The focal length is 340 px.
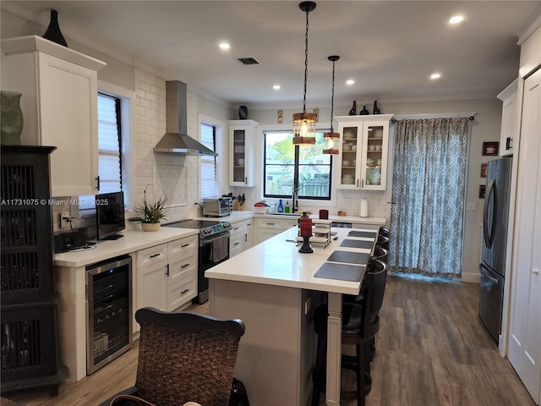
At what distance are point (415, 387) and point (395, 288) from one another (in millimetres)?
2387

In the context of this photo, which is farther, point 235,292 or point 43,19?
point 43,19

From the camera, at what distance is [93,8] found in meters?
2.61

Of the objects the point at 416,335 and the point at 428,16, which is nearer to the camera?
the point at 428,16

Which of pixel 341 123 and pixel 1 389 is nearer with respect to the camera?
pixel 1 389

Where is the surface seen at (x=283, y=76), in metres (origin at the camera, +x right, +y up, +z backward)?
(0.17, 1.62, -4.37)

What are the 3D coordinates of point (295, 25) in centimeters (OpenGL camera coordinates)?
(21, 150, -288)

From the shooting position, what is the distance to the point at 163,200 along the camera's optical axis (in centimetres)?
437

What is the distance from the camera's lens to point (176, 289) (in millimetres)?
3650

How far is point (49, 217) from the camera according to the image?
7.62ft

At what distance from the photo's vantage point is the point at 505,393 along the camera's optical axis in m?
2.49

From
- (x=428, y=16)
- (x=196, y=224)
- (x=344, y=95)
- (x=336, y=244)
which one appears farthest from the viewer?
(x=344, y=95)

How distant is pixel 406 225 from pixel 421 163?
0.98 meters

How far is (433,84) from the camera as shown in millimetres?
4609

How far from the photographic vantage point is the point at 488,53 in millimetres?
3430

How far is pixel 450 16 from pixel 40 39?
9.96 ft

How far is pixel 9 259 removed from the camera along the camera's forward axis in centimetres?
225

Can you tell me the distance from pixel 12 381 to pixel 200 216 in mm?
3192

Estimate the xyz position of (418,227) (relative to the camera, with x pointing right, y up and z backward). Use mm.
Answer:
(2295, -375, -5293)

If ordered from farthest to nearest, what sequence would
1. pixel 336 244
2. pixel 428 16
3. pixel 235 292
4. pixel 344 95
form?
pixel 344 95 → pixel 336 244 → pixel 428 16 → pixel 235 292

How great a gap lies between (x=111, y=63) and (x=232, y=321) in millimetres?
3173

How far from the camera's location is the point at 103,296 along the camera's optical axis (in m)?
2.71

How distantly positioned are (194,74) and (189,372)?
379 cm
